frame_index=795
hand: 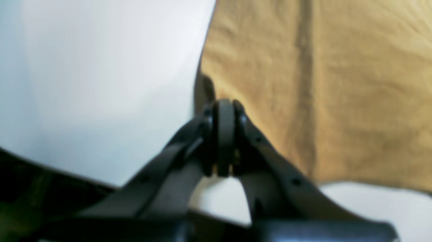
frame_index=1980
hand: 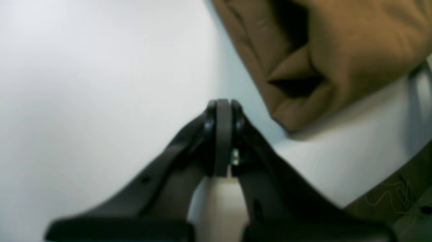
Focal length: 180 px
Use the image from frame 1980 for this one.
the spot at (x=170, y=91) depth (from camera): 4.7 inches.
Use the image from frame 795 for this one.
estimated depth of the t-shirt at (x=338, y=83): 7.3 inches.
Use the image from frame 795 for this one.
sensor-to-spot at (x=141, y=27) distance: 5.7 inches.
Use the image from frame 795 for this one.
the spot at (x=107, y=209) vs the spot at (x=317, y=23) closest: The spot at (x=107, y=209).
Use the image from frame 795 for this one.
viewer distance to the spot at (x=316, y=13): 7.0 inches.
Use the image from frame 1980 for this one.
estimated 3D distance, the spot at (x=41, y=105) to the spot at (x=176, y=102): 3.0 inches.
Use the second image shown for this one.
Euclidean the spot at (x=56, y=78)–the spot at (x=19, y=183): 2.6 inches.
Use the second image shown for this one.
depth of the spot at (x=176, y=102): 4.8 inches.
